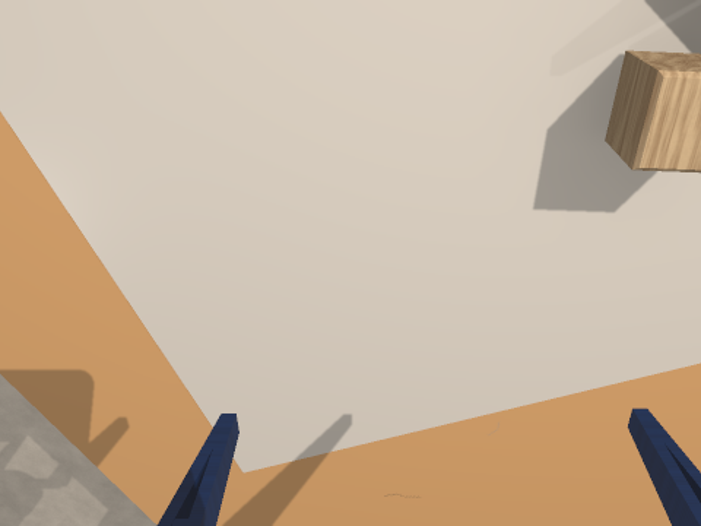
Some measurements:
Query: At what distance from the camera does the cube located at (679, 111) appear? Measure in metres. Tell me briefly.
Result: From where the picture was taken, the cube located at (679, 111) is about 0.140 metres away.
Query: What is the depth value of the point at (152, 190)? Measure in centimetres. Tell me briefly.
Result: The distance between the lens and the point at (152, 190) is 18.7 centimetres.
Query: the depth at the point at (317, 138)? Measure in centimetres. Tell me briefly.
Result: Relative to the camera, the point at (317, 138) sits at a depth of 17.5 centimetres.
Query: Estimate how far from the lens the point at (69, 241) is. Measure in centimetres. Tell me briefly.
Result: The distance from the camera to the point at (69, 241) is 19.8 centimetres.
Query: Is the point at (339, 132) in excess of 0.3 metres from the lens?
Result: No.
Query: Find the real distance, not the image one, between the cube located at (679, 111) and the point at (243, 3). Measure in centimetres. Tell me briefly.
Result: distance from the cube located at (679, 111) to the point at (243, 3) is roughly 11.2 centimetres
